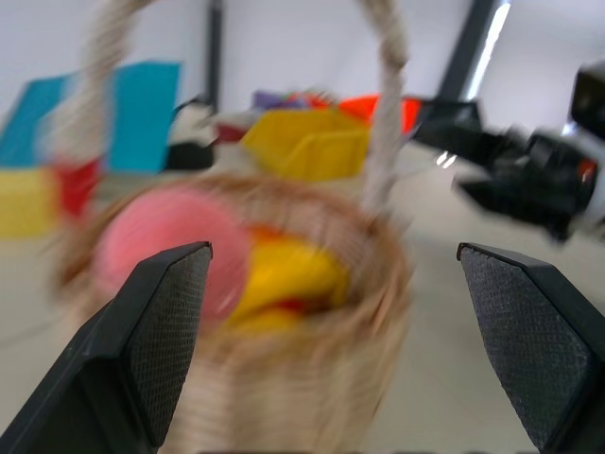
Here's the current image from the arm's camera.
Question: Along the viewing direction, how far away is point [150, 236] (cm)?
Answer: 16.3cm.

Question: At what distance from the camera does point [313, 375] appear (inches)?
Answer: 6.2in.

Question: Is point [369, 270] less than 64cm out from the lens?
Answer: Yes.

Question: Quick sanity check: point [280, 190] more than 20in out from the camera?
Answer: No.

